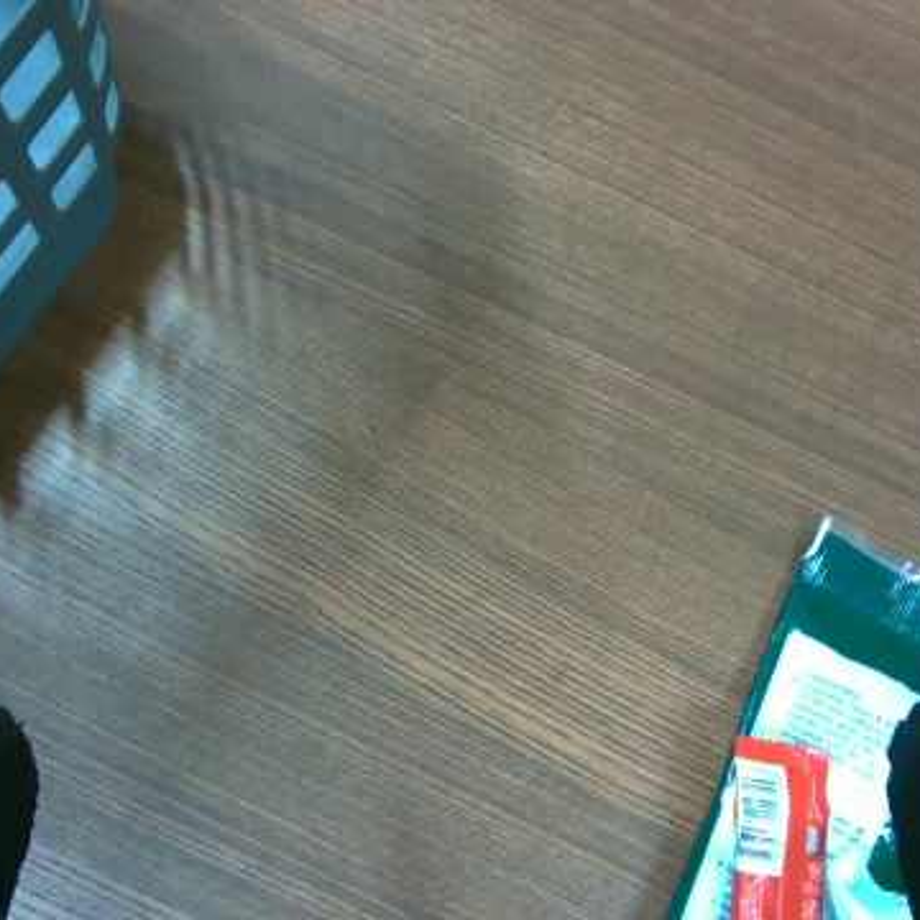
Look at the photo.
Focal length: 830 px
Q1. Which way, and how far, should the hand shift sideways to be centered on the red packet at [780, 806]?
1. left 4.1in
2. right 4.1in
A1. 2

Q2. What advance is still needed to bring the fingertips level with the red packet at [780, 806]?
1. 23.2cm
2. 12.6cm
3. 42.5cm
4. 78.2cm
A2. 2

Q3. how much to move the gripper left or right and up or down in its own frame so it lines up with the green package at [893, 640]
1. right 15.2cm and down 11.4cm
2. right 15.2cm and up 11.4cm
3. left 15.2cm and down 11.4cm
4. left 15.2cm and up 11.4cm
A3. 1

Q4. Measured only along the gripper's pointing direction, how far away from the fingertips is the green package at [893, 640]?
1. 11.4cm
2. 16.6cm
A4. 2

